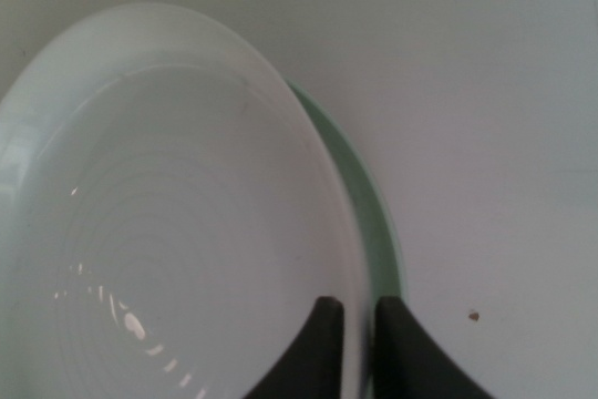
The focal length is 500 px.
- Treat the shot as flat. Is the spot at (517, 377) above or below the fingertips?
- Below
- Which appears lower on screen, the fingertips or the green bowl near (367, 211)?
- The fingertips
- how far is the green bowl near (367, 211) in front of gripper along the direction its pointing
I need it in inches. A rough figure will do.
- ~3 inches
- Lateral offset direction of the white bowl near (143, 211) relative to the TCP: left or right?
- Left
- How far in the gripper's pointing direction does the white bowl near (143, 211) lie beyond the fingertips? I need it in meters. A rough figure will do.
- ~0.08 meters
